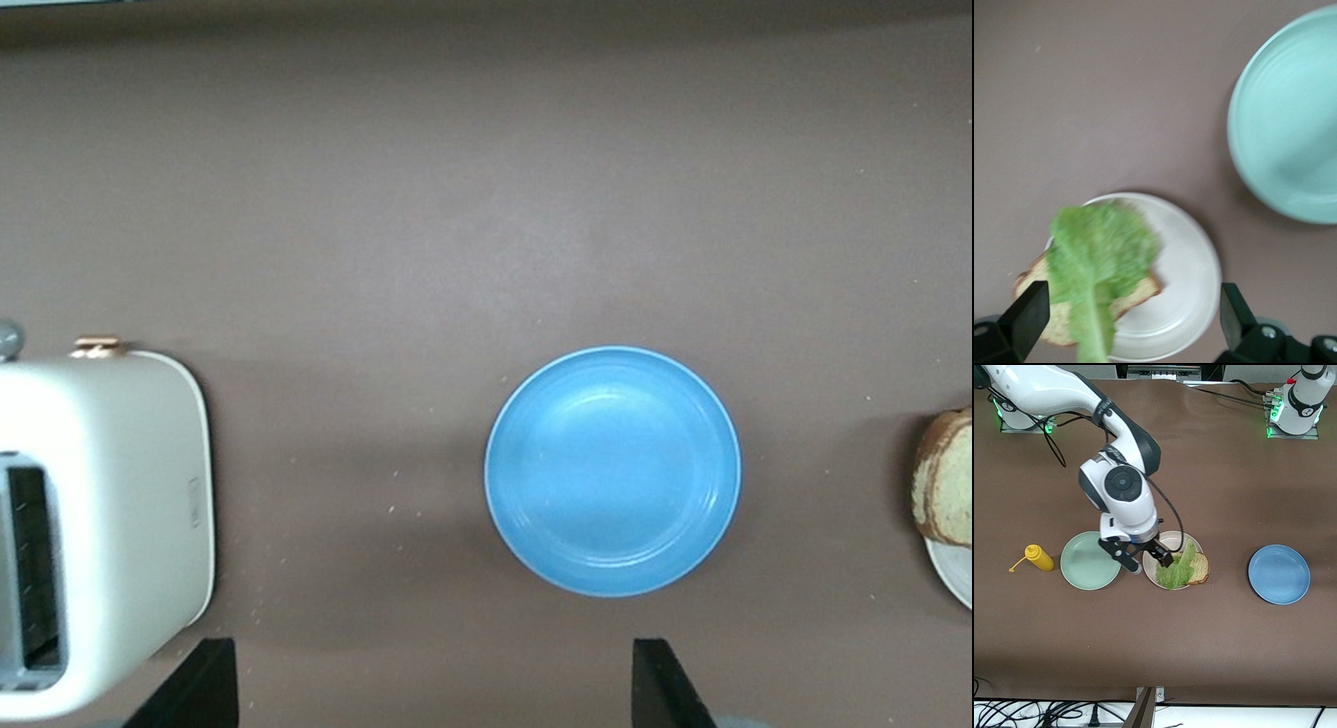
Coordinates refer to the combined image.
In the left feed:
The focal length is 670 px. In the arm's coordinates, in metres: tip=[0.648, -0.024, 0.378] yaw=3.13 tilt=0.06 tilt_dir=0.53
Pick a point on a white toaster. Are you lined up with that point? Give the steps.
White toaster: at (76, 513)
Going straight down, the gripper lands at: (490, 419)
Gap right in the image ≈ -0.242 m
Gap up in the image ≈ -0.029 m
Image right, in the arm's axes = (cos(yaw), sin(yaw)) = (cos(3.13), sin(3.13)) = (-1.000, 0.012)
Image up, in the arm's axes = (-sin(yaw), cos(yaw)) = (-0.012, -1.000)
Move = gap right × image right + gap up × image up = -0.242 × (-1.000, 0.012) + (-0.029) × (-0.012, -1.000) = (0.242, 0.026) m
Goal = tip + move = (0.648, -0.024) + (0.242, 0.026) = (0.890, 0.002) m
Length of the move = √(0.242² + 0.026²) = 0.243 m
Lined up (within 0.02 m)? 0.243 ≥ 0.02, so no
